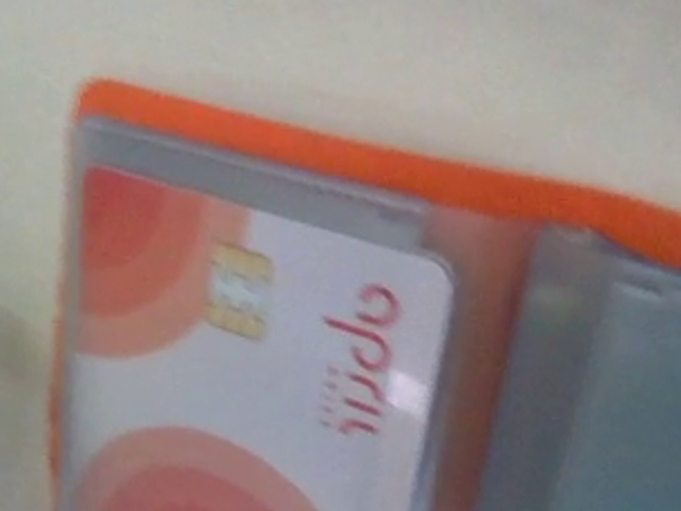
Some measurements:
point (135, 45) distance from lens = 12 centimeters
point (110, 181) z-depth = 13 centimeters
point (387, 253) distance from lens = 11 centimeters
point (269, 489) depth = 13 centimeters
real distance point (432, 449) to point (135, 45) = 7 centimeters
